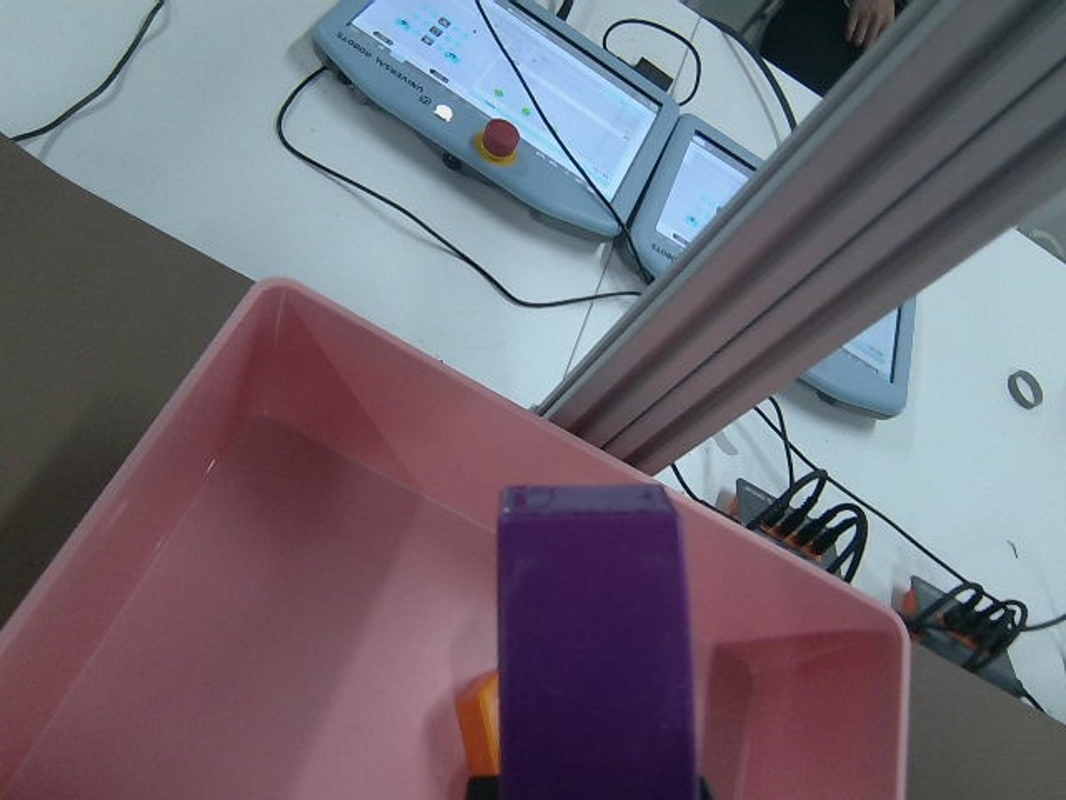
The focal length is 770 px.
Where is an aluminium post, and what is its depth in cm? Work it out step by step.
Position in the image: (798, 284)
Edge pixels: (763, 168), (902, 303)
Size in pixels = sqrt((902 - 763)**2 + (303 - 168)**2) = 194 px
Actual size ~ 6.4 cm
Distance from the camera = focal length * actual size / size in pixels = 770 * 6.4 / 194 = 25.4 cm
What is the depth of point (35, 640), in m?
0.237
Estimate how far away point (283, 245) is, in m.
0.559
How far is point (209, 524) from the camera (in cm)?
34.9
